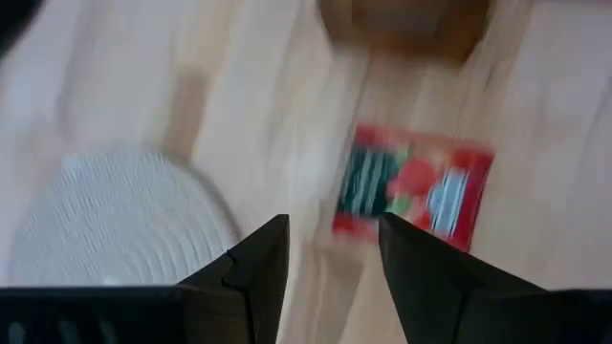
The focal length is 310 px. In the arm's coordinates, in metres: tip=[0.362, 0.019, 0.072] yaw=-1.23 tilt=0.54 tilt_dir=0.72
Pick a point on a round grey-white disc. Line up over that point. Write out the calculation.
Round grey-white disc: at (126, 225)
Going straight down, the gripper lands at: (353, 225)
Gap right in the image: about -0.155 m
Gap up in the image: about 0.000 m
Image right, in the arm's axes = (cos(yaw), sin(yaw)) = (cos(-1.23), sin(-1.23)) = (0.334, -0.942)
Image up, in the arm's axes = (-sin(yaw), cos(yaw)) = (0.942, 0.334)
Move = gap right * image right + gap up * image up = -0.155 * (0.334, -0.942) + 0.000 * (0.942, 0.334) = (-0.052, 0.146) m
Target = tip + move = (0.362, 0.019) + (-0.052, 0.146) = (0.310, 0.165) m
Distance to move = sqrt((-0.052)^2 + 0.146^2) = 0.155 m
Lined up before the move (within 0.02 m)? 0.155 >= 0.02, so no
